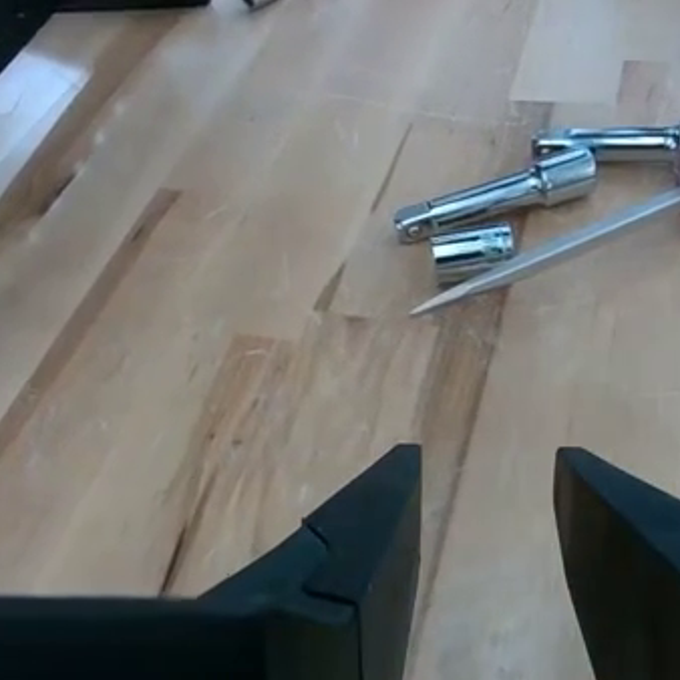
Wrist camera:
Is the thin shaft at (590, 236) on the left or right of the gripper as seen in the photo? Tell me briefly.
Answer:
Right, I think.
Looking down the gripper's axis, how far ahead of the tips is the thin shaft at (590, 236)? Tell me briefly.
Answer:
12.2 centimetres.
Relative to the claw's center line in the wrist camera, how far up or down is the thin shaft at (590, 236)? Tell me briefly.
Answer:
That's 2.1 centimetres up, gripper frame.
